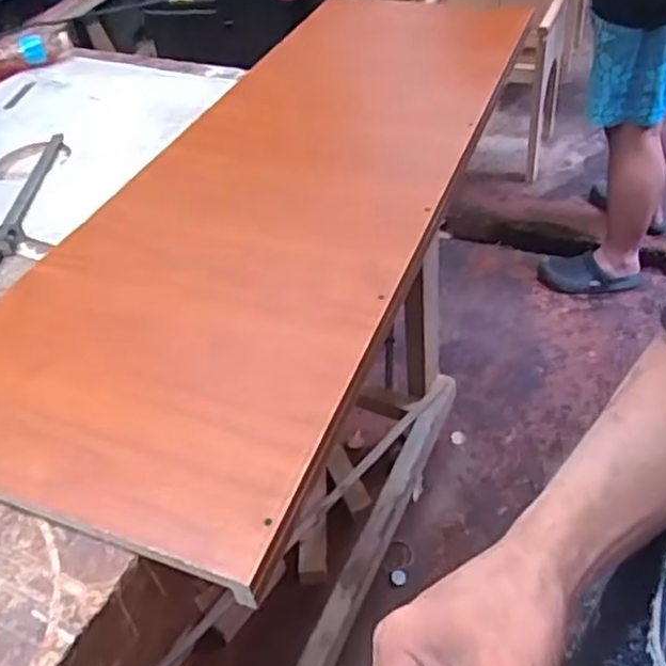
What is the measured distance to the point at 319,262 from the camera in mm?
791

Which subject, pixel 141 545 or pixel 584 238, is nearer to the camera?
pixel 141 545

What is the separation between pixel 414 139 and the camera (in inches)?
37.34

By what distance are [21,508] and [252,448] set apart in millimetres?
200

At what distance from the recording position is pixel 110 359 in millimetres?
698

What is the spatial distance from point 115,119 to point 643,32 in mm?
1164

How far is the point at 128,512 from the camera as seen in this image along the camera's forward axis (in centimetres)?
57.2

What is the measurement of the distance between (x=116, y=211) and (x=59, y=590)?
477mm

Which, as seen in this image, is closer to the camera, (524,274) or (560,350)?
(560,350)

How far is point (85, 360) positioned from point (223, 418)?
0.552ft

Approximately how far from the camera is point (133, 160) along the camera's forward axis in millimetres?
1036

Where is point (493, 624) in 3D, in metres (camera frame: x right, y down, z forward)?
(0.072, 0.129, 0.324)

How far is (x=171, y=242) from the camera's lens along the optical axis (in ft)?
2.695

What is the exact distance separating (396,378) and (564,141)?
149.2 centimetres

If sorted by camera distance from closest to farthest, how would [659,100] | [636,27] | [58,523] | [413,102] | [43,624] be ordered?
[43,624] < [58,523] < [413,102] < [636,27] < [659,100]

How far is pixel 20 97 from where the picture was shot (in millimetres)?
1197

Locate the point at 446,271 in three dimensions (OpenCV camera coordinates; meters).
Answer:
(0.325, -0.177, 1.965)

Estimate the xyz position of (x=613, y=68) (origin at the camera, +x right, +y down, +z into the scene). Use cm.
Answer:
(65.6, -61.8, 155.5)

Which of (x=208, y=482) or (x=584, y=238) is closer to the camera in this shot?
(x=208, y=482)

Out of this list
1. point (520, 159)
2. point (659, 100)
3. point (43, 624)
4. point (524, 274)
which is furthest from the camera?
point (520, 159)

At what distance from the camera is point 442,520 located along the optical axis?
1.491 m

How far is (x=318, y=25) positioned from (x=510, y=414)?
0.981 meters

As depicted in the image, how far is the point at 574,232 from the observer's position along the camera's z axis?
7.353ft
